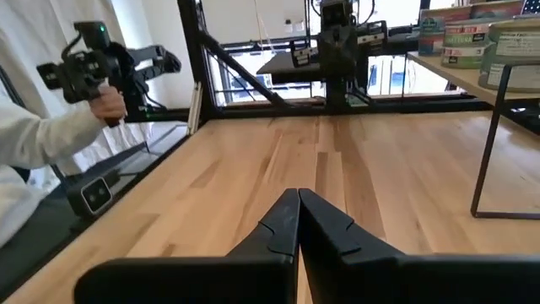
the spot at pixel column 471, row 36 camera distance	395 mm
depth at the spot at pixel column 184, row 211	403 mm
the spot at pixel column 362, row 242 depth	64 mm
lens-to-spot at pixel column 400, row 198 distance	379 mm
